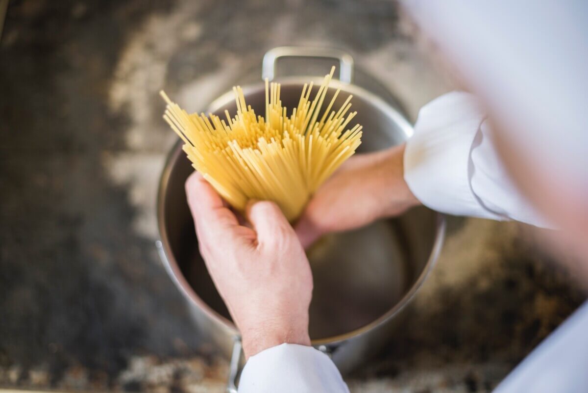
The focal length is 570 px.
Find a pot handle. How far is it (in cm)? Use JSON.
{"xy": [309, 53], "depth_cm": 65.4}
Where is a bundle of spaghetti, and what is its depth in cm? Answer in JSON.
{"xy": [268, 146], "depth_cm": 38.0}
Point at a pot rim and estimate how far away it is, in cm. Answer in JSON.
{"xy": [229, 324], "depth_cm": 46.3}
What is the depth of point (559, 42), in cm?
26.3
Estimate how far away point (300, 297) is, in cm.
42.5
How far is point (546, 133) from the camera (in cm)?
27.0
